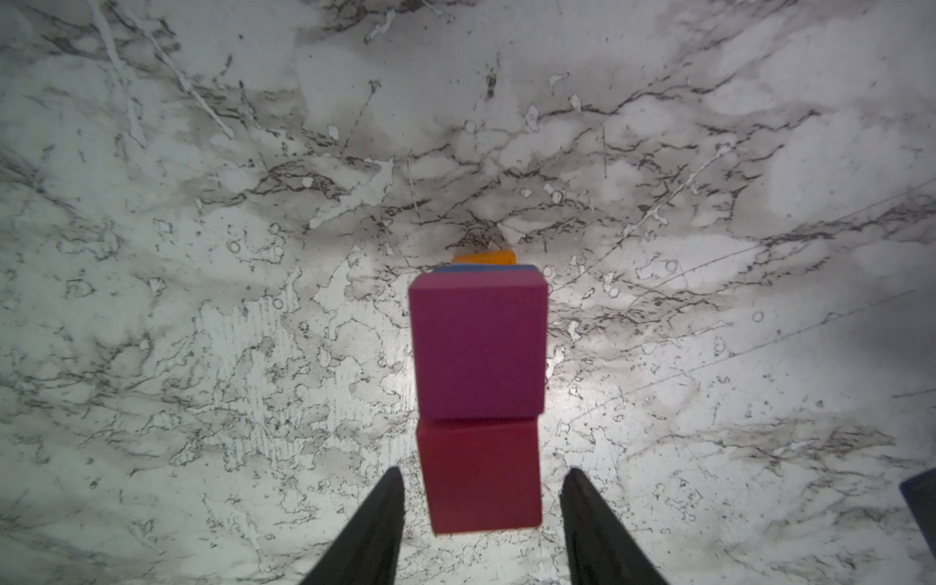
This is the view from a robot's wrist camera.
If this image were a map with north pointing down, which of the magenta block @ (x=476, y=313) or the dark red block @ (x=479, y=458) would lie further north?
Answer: the dark red block
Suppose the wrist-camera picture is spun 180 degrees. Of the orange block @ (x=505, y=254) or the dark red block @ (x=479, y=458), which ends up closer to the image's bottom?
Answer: the orange block
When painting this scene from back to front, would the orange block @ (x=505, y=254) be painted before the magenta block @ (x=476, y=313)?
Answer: yes
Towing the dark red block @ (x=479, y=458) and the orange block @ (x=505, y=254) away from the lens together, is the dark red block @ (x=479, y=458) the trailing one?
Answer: yes
